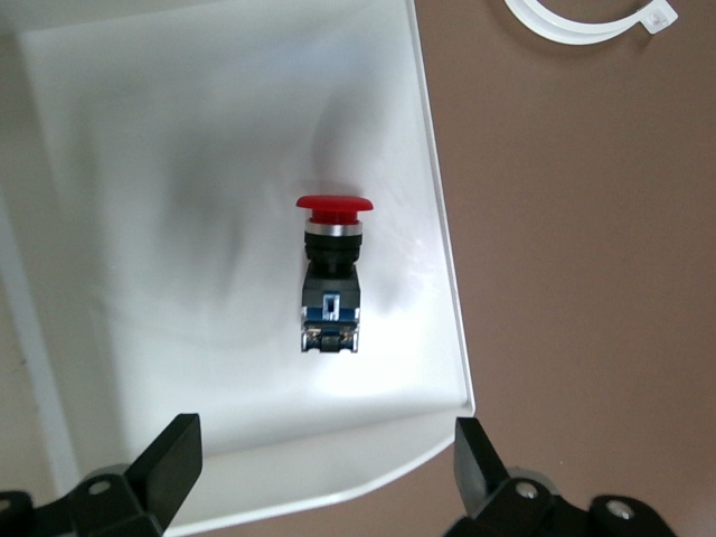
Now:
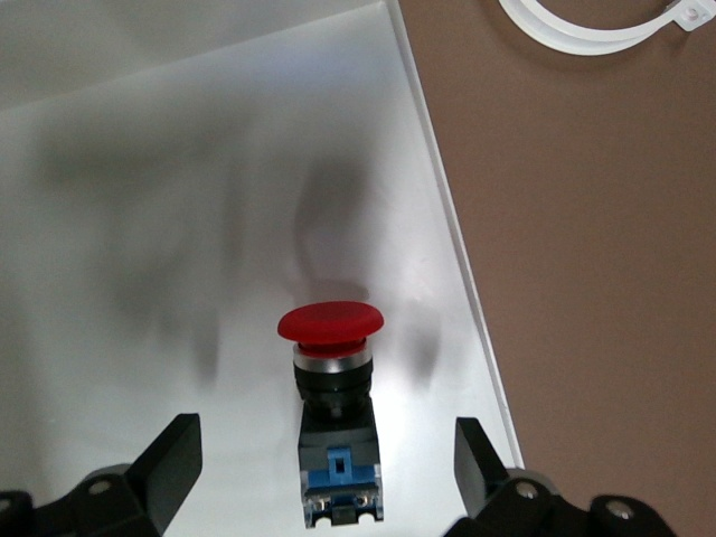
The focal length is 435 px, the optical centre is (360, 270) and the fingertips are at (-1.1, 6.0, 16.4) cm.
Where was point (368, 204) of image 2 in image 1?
[370, 126]
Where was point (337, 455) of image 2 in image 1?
[329, 298]
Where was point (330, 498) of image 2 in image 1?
[321, 330]
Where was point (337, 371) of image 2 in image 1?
[336, 236]
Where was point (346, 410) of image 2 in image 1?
[339, 266]
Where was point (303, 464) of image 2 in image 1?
[305, 302]
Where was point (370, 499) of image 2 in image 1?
[350, 335]
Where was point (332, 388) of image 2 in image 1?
[332, 248]
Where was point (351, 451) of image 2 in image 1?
[340, 297]
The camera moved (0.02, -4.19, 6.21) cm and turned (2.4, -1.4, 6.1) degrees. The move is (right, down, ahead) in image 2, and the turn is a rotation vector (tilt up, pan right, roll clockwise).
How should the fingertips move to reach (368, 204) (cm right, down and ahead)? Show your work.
Match in image 1: (370, 126)
Lens distortion: small
Corrected for the turn = (370, 126) rotated by (-2.4, 1.4, -6.1) degrees = (366, 145)
Parallax in y = 145 - 204 = -59 px
Pixels from centre = 145 - 270 = -125 px
Depth = (focal length · move down - pixels from centre · move ahead) / parallax = (435 · (-4.19) - (-125) · 6.21) / (-59) = (-1822.65 - (-776.25)) / (-59) = -1046.4 / (-59) = 17.7 cm
Right of the camera = (x - centre x) · depth / focal length = (368 - 360) · 17.7 / 435 = 0.3 cm
Down from the camera = (y - centre y) · depth / focal length = (204 - 270) · 17.7 / 435 = -2.7 cm
From the fingertips = (right, down, depth) - fingertips = (0.3, -2.7, 17.7) - (-1.1, 6.0, 16.4) = (1.4, -8.7, 1.3) cm
Would closing now pinch that exact spot? no
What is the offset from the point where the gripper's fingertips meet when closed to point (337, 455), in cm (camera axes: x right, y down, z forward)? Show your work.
Match in image 1: (329, 298)
Lens distortion: small
Corrected for the turn = (329, 298) rotated by (-2.4, 1.4, -6.1) degrees = (344, 319)
Parallax in y = 319 - 455 = -136 px
Pixels from centre = 319 - 270 = 49 px
Depth = (focal length · move down - pixels from centre · move ahead) / parallax = (435 · (-4.19) - 49 · 6.21) / (-136) = (-1822.65 - 304.29) / (-136) = -2126.94 / (-136) = 15.6 cm
Right of the camera = (x - centre x) · depth / focal length = (337 - 360) · 15.6 / 435 = -0.8 cm
Down from the camera = (y - centre y) · depth / focal length = (455 - 270) · 15.6 / 435 = 6.6 cm
From the fingertips = (right, down, depth) - fingertips = (-0.8, 6.6, 15.6) - (-1.1, 6.0, 16.4) = (0.3, 0.6, -0.8) cm
Would closing now pinch that exact spot? yes
